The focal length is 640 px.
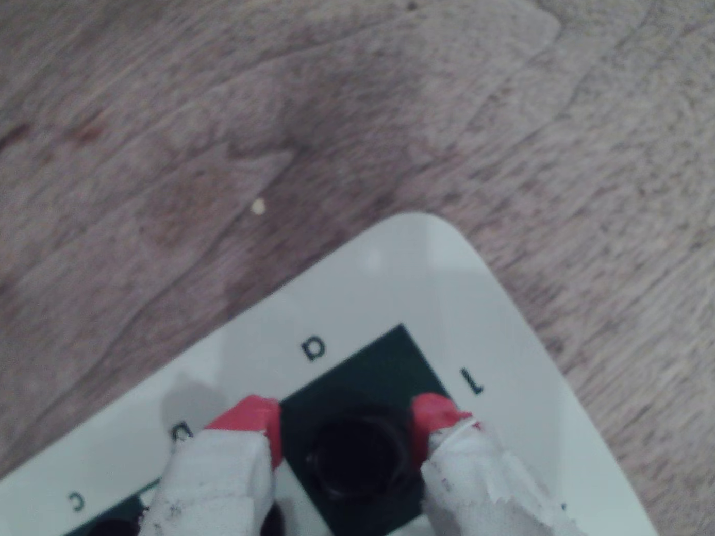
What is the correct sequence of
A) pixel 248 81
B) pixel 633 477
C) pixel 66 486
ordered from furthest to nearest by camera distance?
pixel 248 81 > pixel 66 486 > pixel 633 477

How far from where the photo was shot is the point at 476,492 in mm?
90

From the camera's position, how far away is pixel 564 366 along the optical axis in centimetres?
13.1

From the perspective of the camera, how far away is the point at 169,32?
17.3 centimetres

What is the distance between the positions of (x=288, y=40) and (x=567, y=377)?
113 millimetres

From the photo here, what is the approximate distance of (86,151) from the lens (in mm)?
167

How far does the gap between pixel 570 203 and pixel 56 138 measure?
0.479ft

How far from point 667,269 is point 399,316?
2.52 inches

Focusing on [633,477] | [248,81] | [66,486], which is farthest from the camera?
[248,81]

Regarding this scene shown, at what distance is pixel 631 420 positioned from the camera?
125mm

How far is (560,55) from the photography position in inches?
5.88

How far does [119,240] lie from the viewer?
0.516 ft

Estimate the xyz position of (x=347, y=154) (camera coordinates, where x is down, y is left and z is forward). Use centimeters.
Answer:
(-2.7, 0.2, 15.2)

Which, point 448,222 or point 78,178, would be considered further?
point 78,178

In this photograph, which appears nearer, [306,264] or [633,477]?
[633,477]

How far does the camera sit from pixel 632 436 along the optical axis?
12.4cm

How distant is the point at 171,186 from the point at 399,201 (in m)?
0.059

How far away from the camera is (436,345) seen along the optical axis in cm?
13.6

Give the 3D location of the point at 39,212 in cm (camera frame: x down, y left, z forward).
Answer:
(-1.7, 9.3, 16.5)

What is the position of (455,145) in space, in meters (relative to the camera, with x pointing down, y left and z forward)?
(-0.029, -0.023, 0.148)

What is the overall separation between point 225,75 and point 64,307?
7.7 cm

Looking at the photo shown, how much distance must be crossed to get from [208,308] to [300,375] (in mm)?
28
